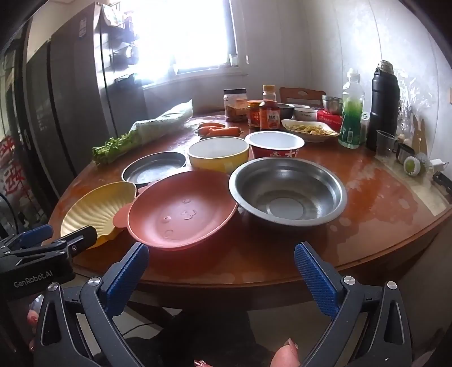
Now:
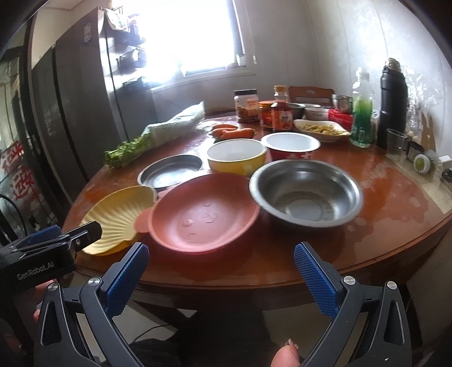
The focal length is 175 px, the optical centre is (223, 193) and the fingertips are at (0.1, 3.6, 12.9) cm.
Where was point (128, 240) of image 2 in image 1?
[107, 235]
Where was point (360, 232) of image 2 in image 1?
[344, 233]
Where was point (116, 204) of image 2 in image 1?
[99, 200]
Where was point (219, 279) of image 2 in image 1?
[195, 277]
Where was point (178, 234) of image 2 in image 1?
[156, 230]
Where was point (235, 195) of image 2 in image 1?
[214, 192]
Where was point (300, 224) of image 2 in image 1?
[279, 222]
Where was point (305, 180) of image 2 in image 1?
[287, 178]
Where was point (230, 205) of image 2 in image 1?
[210, 202]
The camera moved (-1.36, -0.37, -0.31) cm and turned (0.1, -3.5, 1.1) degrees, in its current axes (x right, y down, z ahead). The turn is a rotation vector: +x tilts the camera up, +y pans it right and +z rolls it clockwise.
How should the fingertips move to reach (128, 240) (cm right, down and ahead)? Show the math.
Match in image 1: (107, 235)
Lens distortion: too large to triangulate
Depth: about 18.0 cm
Right of the camera: about -11.2 cm
Down from the camera: about 5.6 cm
From the fingertips = (right, down, depth) - fingertips = (-11.2, 5.6, 18.0) - (0.1, 3.6, 12.9) = (-11.3, 2.0, 5.1) cm
Between the fingers? no
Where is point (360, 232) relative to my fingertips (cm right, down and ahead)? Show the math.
Match in image 1: (344, 233)
Lens distortion: too large to triangulate
Depth: about 16.8 cm
Right of the camera: about 17.6 cm
Down from the camera: about 5.0 cm
From the fingertips = (right, down, depth) - fingertips = (17.6, 5.0, 16.8) - (0.1, 3.6, 12.9) = (17.5, 1.4, 3.9) cm
Between the fingers? no
